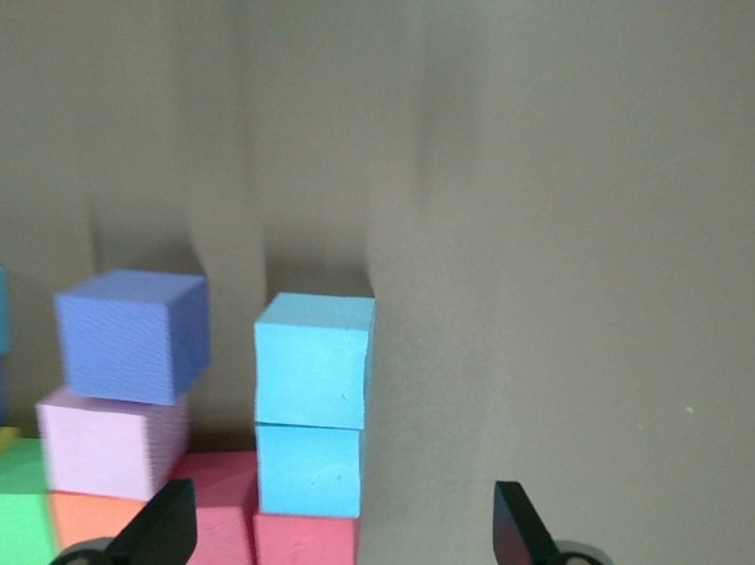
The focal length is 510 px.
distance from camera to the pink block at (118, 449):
29.4 cm.
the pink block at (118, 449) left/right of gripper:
Left.
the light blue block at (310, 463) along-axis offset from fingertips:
11.9 cm.
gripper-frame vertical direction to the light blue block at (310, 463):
Down.
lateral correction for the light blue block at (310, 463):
Left.
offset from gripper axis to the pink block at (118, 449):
Left by 14.1 cm; down by 2.5 cm.
